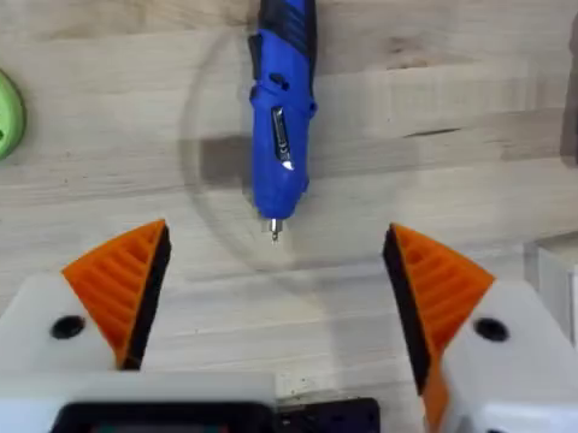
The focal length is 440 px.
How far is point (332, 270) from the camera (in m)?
0.431
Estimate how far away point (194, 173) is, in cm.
39.7
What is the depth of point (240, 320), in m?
0.439
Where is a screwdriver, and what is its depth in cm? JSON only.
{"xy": [283, 41], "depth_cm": 33.7}
